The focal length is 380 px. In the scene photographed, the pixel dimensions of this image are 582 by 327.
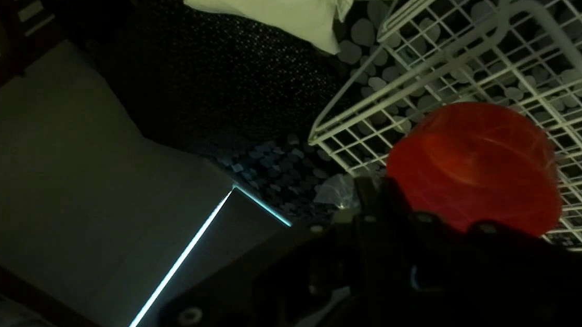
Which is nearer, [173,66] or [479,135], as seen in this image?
[479,135]

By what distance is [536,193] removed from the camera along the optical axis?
251 millimetres

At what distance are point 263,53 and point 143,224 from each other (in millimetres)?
789

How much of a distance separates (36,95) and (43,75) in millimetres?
74

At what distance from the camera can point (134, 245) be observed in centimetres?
119.3

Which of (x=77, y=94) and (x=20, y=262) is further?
(x=77, y=94)

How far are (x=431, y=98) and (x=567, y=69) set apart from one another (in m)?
0.20

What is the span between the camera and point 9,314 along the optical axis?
818 millimetres

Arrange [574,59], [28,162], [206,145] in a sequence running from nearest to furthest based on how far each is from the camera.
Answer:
[574,59]
[206,145]
[28,162]

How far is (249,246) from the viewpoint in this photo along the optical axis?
53.28 inches

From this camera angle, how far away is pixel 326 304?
0.399 feet

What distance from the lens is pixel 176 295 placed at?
3.947 feet

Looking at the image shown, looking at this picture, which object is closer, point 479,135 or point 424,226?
point 424,226

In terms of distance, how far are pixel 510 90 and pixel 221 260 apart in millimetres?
1012

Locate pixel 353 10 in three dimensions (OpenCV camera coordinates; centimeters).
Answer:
(10.4, -25.5, 63.1)

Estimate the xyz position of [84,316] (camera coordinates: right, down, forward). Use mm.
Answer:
(-571, 427, 1081)

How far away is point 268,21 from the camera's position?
388 mm

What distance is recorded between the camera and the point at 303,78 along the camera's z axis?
70.4 centimetres

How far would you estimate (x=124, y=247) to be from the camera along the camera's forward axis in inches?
46.50

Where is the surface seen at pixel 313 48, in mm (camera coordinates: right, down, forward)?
(41, -213, 700)

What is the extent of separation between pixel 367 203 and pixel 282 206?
1207 millimetres

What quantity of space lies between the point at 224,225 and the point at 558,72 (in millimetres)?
1066

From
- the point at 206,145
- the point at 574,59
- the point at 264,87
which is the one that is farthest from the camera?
the point at 206,145
